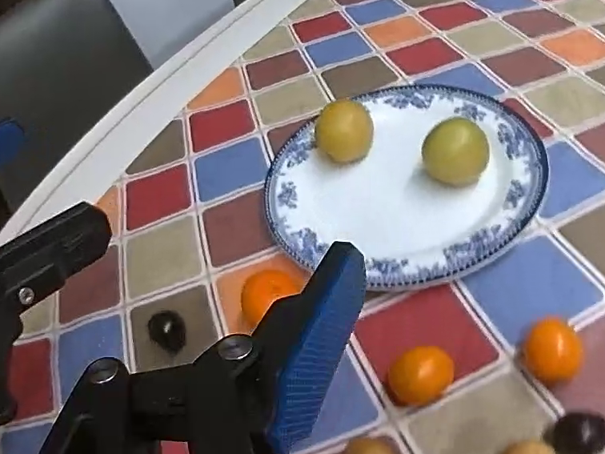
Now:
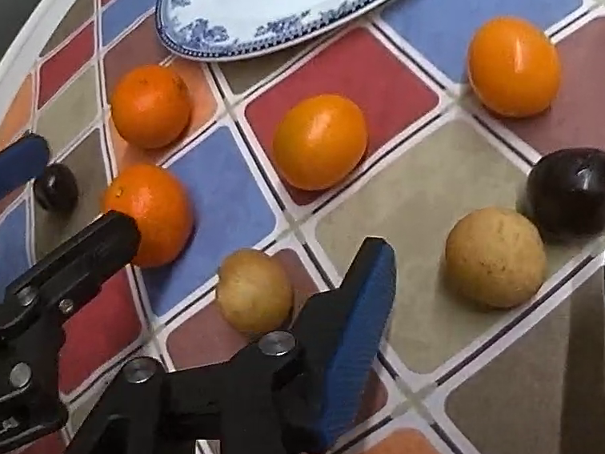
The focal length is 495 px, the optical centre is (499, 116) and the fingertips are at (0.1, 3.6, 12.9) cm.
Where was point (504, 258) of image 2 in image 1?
out of view
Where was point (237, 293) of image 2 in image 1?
out of view
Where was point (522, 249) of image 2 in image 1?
out of view
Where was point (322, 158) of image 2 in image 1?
[425, 390]
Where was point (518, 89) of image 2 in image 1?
[556, 368]
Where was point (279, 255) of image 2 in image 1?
[382, 438]
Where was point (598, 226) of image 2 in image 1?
[590, 453]
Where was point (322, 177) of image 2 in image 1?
[418, 398]
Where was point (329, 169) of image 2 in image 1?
[428, 396]
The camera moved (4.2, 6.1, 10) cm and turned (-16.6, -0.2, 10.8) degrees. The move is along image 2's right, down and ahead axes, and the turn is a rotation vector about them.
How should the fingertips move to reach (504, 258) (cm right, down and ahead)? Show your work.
Same point in image 1: out of view, so can't triangulate
Estimated depth ≈ 12.4 cm
Right of the camera = (x - centre x) · depth / focal length = (504 - 499) · 12.4 / 495 = 0.1 cm
Down from the camera = (y - centre y) · depth / focal length = (258 - 116) · 12.4 / 495 = 3.6 cm
From the fingertips = (right, down, depth) - fingertips = (0.1, 3.6, 12.4) - (0.1, 3.6, 12.9) = (0.0, 0.0, -0.5) cm
If I closed now, would that point be between the fingertips? yes
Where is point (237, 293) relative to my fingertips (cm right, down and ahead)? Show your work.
Same point in image 1: out of view, so can't triangulate
Estimated depth ≈ 12.5 cm
Right of the camera ≈ -7.8 cm
Down from the camera ≈ 5.3 cm
From the fingertips = (right, down, depth) - fingertips = (-7.8, 5.3, 12.5) - (0.1, 3.6, 12.9) = (-7.9, 1.7, -0.4) cm
If I closed now, would that point be between the fingertips? no
